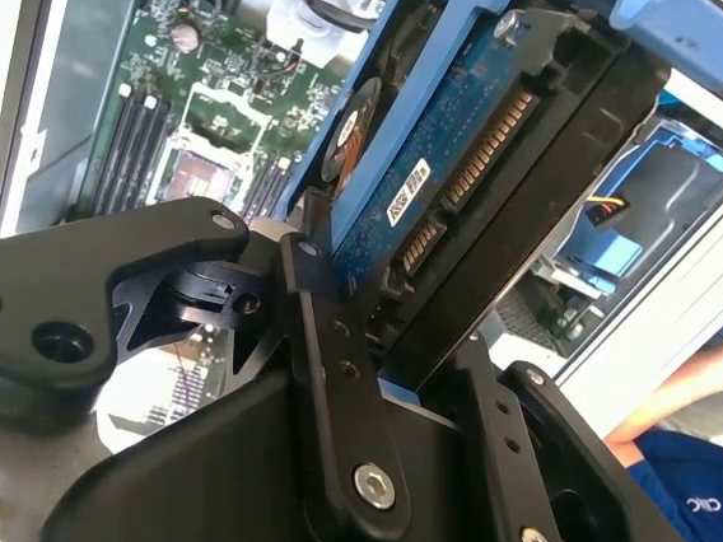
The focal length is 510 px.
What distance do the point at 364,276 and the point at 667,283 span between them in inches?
12.82

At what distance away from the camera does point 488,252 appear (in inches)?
3.84

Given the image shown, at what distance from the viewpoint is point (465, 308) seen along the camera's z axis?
0.103m

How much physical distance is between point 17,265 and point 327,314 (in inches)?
1.99

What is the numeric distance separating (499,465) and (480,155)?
5.5 centimetres

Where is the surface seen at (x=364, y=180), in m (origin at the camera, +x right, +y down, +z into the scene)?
(0.001, -0.024, 0.130)

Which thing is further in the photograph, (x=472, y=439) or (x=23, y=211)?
(x=23, y=211)

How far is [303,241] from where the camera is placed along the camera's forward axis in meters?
0.119

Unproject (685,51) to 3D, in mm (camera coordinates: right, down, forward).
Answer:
(49, -33, 76)

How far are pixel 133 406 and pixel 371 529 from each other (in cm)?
62.3

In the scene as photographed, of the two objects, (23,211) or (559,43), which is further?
(23,211)

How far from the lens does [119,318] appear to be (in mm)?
89

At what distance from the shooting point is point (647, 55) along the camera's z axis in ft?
0.262

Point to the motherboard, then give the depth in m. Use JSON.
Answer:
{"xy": [192, 110], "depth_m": 0.416}

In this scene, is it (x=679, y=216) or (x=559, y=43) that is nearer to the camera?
(x=559, y=43)

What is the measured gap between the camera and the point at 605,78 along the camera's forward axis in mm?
82

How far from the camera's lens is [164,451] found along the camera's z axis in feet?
0.211

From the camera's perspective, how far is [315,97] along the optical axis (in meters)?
0.420
